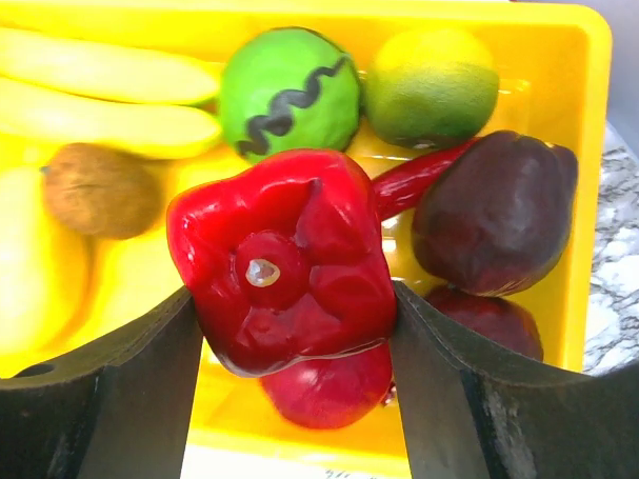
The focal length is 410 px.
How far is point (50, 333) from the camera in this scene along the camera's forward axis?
0.827ft

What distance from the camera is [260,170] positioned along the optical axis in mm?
118

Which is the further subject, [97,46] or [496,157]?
[97,46]

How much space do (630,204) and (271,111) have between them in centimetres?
23.4

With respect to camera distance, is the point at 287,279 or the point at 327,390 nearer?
the point at 287,279

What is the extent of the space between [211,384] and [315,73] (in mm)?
172

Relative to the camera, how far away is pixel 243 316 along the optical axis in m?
0.11

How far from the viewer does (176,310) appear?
107 mm

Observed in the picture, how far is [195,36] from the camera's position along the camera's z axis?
0.24m

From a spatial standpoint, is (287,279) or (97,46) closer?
(287,279)

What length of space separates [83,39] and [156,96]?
0.213ft

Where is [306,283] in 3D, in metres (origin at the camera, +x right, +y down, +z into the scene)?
(-0.004, 0.013, 0.122)

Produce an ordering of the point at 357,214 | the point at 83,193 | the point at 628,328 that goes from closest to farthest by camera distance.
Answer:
1. the point at 357,214
2. the point at 83,193
3. the point at 628,328

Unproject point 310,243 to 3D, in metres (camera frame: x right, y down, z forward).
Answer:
(-0.003, 0.001, 0.118)

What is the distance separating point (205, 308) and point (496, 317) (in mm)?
148

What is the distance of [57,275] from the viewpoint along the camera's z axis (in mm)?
251

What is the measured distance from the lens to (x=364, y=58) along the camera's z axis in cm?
23.9

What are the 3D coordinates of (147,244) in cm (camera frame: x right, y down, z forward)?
(-11.9, 0.4, 28.5)

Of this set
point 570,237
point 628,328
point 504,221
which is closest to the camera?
point 504,221

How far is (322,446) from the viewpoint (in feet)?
0.70

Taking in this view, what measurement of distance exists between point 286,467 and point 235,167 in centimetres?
20.6

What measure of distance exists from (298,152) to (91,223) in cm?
17.4

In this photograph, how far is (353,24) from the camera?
219 millimetres
